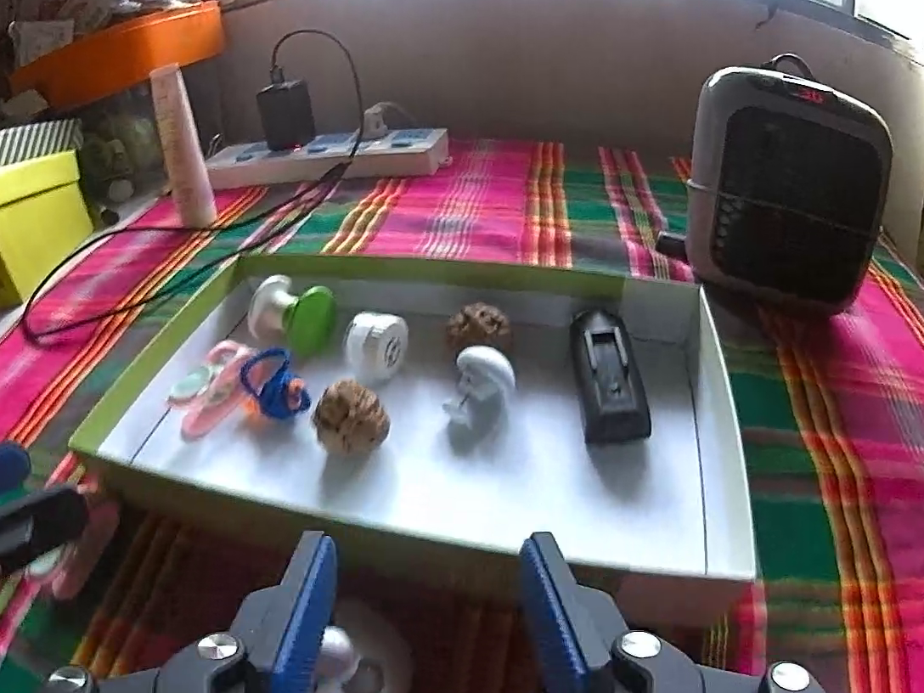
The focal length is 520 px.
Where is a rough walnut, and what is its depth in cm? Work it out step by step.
Location: (348, 417)
Endpoints: (330, 387), (367, 452)
Apparent span = √((367 - 330)² + (452 - 387)²) = 75 px
Actual span ≈ 2.7 cm
Depth = focal length × actual span / apparent span = 520 × 2.7 / 75 = 18.7 cm
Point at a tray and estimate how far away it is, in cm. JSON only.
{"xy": [442, 505], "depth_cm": 18.5}
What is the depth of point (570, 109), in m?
0.505
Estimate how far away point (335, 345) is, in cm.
25.5
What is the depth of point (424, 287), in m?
0.252
